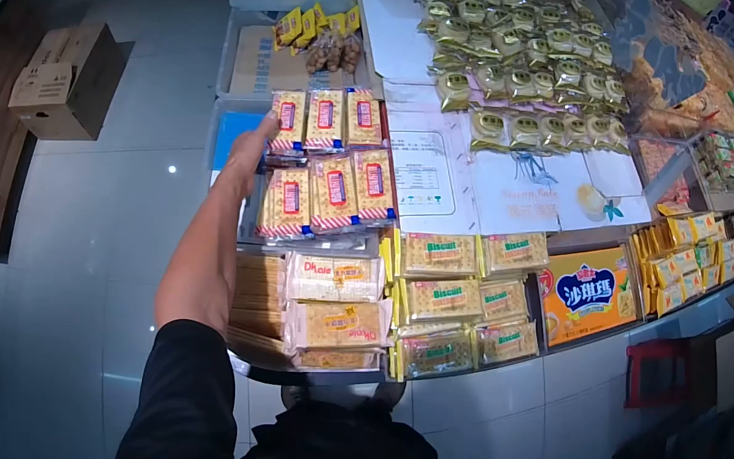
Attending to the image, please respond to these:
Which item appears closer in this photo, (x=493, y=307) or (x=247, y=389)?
(x=493, y=307)

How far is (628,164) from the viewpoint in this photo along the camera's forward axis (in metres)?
0.662

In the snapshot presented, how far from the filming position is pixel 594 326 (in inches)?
25.34

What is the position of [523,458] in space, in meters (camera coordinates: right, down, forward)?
(0.659, 0.950, 1.249)

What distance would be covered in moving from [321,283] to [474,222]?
0.798ft

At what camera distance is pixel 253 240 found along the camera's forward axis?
604 millimetres

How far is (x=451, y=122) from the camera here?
0.602 metres

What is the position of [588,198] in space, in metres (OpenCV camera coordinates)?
(0.414, -0.045, 0.617)

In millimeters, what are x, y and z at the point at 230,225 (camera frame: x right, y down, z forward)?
(-164, -3, 438)

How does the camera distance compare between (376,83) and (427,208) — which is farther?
(376,83)

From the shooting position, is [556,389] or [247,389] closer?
[247,389]

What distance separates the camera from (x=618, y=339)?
144.4 cm

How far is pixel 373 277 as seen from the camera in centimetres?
53.8

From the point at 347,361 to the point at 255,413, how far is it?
86.8 cm

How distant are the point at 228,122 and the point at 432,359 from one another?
55.1 centimetres

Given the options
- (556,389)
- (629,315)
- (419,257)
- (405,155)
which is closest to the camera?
(419,257)

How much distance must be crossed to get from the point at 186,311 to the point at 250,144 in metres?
0.265

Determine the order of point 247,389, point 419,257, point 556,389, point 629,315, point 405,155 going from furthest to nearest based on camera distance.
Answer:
point 556,389 > point 247,389 > point 629,315 > point 405,155 > point 419,257

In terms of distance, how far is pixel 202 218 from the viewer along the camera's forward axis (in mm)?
418

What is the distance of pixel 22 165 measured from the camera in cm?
118.4

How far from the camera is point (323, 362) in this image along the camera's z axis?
57.2cm

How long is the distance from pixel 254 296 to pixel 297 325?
11.7cm

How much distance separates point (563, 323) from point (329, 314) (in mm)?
452
